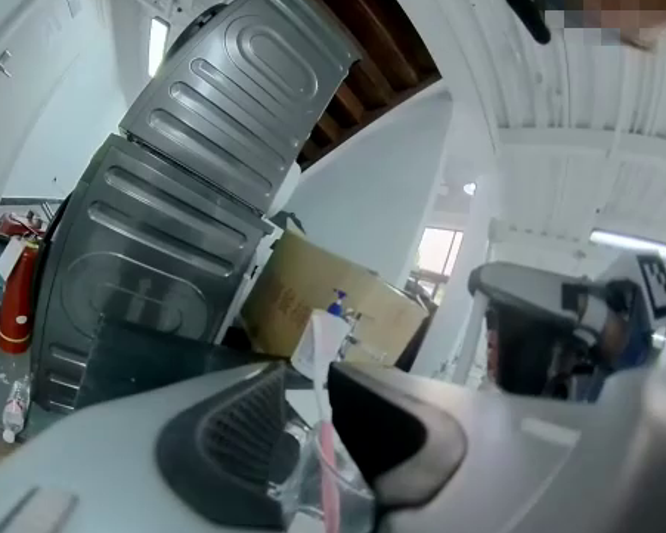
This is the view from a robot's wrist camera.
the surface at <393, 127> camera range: 1626 millimetres
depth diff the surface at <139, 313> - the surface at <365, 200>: -1102 millimetres
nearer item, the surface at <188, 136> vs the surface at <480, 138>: the surface at <188, 136>
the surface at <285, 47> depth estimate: 522 millimetres
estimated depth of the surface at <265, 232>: 663 millimetres
